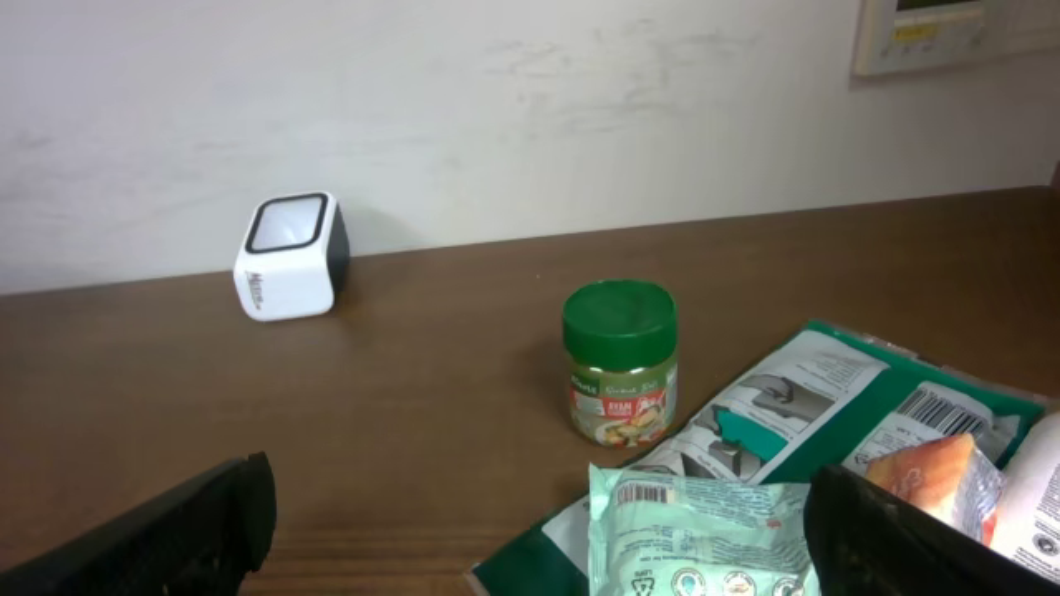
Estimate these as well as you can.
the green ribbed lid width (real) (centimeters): 6.1
